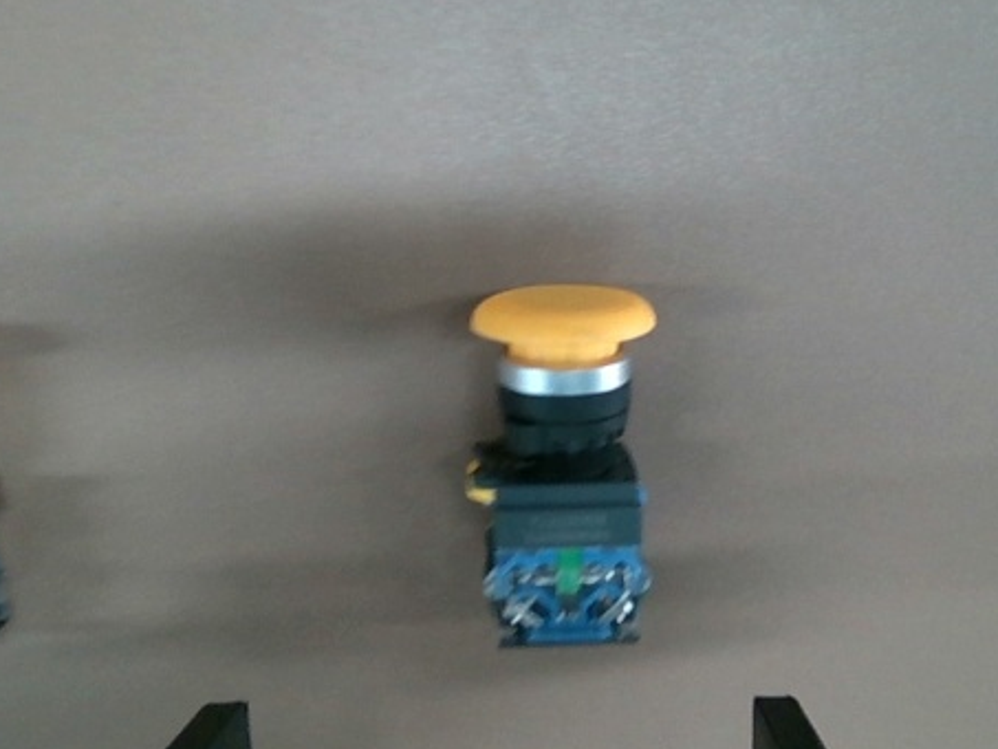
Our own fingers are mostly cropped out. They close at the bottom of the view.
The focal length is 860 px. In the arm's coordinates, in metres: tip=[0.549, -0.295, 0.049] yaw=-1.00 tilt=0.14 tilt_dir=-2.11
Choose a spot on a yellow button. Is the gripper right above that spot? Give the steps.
Yellow button: at (556, 324)
Spot straight below the gripper: (500, 626)
Gap right in the image ≈ 0.014 m
Gap up in the image ≈ 0.070 m
Image right, in the arm's axes = (cos(yaw), sin(yaw)) = (cos(-1.00), sin(-1.00)) = (0.540, -0.841)
Image up, in the arm's axes = (-sin(yaw), cos(yaw)) = (0.841, 0.540)
Move = gap right × image right + gap up × image up = 0.014 × (0.540, -0.841) + 0.070 × (0.841, 0.540) = (0.066, 0.026) m
Target = tip + move = (0.549, -0.295) + (0.066, 0.026) = (0.615, -0.269) m
Distance to move = √(0.066² + 0.026²) = 0.071 m
Lined up (within 0.02 m)? 0.071 ≥ 0.02, so no
